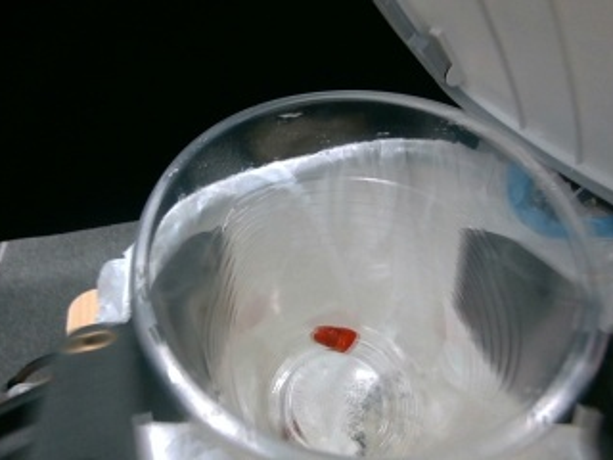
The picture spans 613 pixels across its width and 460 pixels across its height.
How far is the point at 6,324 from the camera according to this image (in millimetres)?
1211

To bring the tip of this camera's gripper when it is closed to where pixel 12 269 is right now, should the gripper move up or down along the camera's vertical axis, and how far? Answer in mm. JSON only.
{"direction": "down", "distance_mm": 124}

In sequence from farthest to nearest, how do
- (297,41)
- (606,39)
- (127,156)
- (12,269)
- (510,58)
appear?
1. (12,269)
2. (127,156)
3. (297,41)
4. (510,58)
5. (606,39)

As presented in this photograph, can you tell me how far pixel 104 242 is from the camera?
1.47 meters

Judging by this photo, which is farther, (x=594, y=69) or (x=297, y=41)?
(x=297, y=41)

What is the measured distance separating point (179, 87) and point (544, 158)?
3.104 ft

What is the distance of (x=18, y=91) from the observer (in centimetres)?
95.7

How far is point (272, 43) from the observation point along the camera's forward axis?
927mm

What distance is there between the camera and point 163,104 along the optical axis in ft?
3.35

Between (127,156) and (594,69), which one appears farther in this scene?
(127,156)

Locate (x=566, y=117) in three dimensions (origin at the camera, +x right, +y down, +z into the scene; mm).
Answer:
(108, -47, 172)

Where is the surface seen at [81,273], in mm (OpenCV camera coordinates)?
(-737, 141, 1359)

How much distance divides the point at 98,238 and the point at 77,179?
0.37 meters

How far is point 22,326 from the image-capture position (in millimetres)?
1202

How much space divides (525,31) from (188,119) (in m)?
1.00

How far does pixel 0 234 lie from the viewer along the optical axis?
4.203ft

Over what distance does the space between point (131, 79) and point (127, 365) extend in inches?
41.24

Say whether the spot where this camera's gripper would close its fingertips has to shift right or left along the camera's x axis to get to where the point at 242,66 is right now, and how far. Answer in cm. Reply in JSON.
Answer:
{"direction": "left", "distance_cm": 15.7}

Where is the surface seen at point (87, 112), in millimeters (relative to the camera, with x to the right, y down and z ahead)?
(-537, -289, 1015)

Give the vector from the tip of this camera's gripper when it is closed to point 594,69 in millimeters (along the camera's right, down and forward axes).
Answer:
(89, -61, 28)

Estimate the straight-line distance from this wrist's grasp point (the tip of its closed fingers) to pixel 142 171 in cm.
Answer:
117.2

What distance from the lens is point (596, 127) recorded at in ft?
0.52

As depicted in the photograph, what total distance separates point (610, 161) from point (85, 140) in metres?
1.16

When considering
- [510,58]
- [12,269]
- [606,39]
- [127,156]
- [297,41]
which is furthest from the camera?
[12,269]

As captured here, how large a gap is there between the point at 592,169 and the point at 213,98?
956 millimetres

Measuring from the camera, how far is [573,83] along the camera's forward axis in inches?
6.07

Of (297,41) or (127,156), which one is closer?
(297,41)
